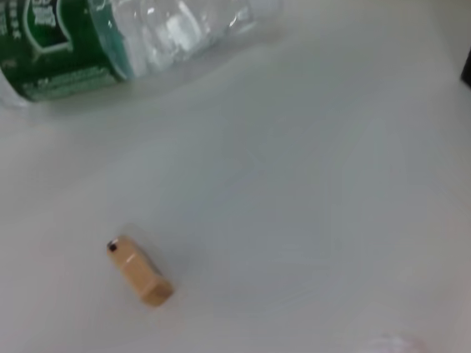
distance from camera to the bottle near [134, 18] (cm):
26.2
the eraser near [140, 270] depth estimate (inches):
9.0
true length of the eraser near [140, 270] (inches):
1.5
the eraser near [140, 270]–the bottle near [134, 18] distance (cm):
12.8
